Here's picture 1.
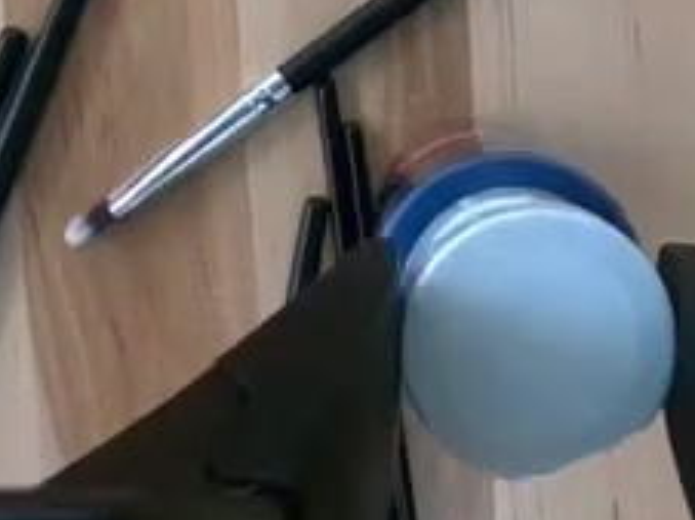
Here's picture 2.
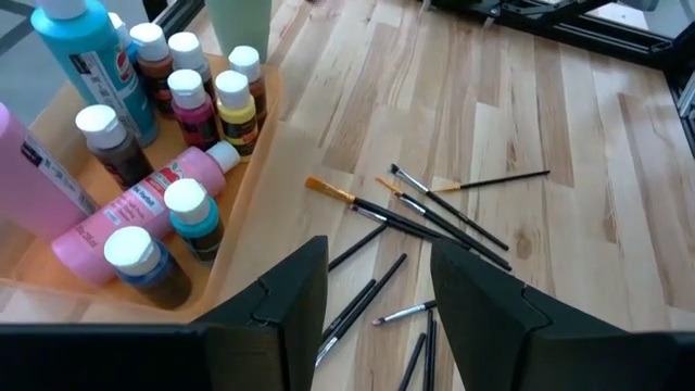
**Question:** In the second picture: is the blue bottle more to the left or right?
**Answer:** left

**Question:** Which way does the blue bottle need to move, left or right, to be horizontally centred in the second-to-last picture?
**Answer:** left

